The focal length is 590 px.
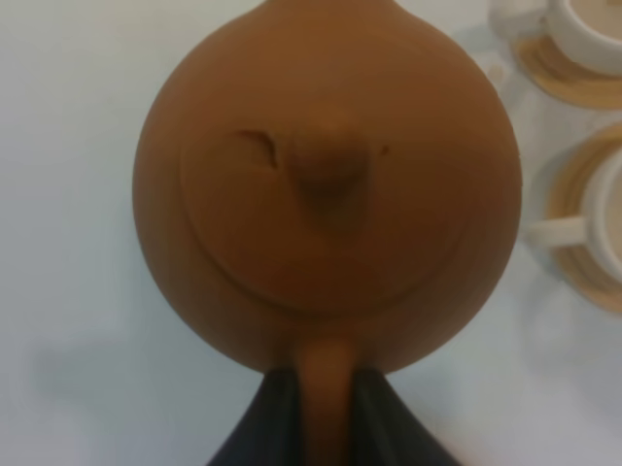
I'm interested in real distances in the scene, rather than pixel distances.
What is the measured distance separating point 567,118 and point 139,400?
0.221 metres

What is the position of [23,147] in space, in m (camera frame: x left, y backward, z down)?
(0.132, -0.276, -0.038)

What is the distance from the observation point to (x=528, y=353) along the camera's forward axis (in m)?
0.230

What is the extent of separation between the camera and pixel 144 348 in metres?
0.276

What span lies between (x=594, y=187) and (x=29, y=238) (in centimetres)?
24.0

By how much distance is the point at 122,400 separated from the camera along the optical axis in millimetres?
284

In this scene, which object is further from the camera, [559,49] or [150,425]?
[150,425]

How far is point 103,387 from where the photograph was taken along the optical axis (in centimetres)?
28.6

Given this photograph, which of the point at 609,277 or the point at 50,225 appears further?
the point at 50,225

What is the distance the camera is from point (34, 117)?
27.4cm

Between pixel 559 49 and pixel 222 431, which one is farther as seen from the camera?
pixel 222 431

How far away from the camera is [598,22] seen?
0.659 feet

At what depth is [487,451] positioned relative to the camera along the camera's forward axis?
0.239 metres

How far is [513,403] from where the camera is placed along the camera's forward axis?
0.234 m

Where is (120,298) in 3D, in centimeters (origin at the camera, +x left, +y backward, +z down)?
(8.7, -27.4, 3.2)

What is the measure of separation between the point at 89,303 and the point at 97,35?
121mm

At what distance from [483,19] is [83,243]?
0.196 meters

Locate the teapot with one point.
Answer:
(326, 185)
